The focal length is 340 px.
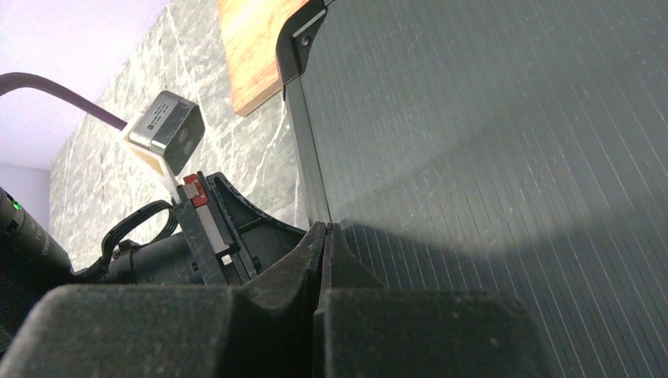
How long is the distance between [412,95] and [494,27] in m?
0.037

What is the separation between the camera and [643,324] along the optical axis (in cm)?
9.0

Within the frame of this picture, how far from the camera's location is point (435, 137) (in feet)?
0.431

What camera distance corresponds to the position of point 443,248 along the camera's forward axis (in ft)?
0.408

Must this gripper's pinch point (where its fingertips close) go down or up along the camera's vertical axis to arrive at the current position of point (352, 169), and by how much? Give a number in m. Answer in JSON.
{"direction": "up", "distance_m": 0.027}

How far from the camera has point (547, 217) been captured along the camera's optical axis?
0.349 ft

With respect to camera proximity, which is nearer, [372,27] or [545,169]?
[545,169]

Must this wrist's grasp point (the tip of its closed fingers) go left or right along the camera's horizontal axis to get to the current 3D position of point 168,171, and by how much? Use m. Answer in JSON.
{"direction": "left", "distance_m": 0.096}

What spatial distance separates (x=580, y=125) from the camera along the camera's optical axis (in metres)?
0.104

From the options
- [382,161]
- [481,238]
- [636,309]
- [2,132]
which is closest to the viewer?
[636,309]

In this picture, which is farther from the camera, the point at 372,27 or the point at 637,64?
the point at 372,27

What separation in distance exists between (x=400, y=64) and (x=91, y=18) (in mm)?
568

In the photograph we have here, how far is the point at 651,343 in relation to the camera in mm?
89

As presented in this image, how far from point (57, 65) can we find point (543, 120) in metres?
0.721

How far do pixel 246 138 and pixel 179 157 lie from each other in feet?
0.466

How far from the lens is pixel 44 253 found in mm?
149

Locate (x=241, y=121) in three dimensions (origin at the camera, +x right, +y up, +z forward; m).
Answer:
(-0.107, 0.071, 0.369)

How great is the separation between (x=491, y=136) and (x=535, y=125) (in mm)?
14

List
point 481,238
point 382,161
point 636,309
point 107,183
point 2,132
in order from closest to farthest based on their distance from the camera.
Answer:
point 636,309 → point 481,238 → point 382,161 → point 107,183 → point 2,132

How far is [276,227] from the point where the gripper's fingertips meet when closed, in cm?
7.8

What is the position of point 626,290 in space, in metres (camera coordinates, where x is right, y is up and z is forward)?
(0.079, -0.028, 0.093)

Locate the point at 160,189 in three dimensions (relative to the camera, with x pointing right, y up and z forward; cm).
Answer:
(-24.2, -0.3, 45.7)

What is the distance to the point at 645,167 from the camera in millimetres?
94

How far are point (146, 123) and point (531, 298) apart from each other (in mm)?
215

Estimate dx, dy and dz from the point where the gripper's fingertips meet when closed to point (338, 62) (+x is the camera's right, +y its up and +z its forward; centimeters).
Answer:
(0.5, 7.9, 1.6)

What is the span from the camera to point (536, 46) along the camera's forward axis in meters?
0.114

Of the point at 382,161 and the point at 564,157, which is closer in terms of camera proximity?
the point at 564,157
